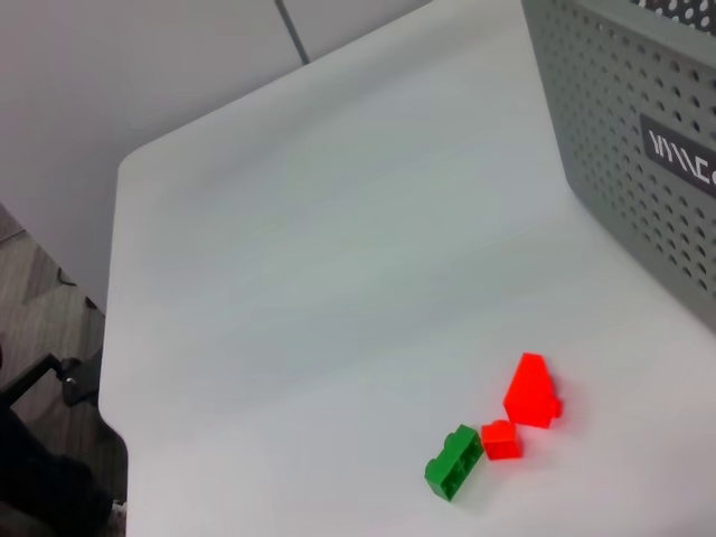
- Is pixel (x=181, y=88) less than 2 m from the camera? (Y/N)
- Y
- Taking 0.27 m as the threshold, is pixel (x=537, y=265) beyond it from the camera? (Y/N)
- Y
- How far away does pixel (x=130, y=129) sit from the point where this was shot?
- 0.746 m
- What's the depth to pixel (x=74, y=22)?
- 0.672 m
- Can you estimate how far pixel (x=232, y=199) is from pixel (x=490, y=238)?
- 0.253 m
- Nearer to camera: pixel (x=232, y=199), or pixel (x=227, y=305)?
- Pixel (x=227, y=305)
- Judging from the image, how far is pixel (x=227, y=305) from pixel (x=74, y=22)?
- 0.384 m
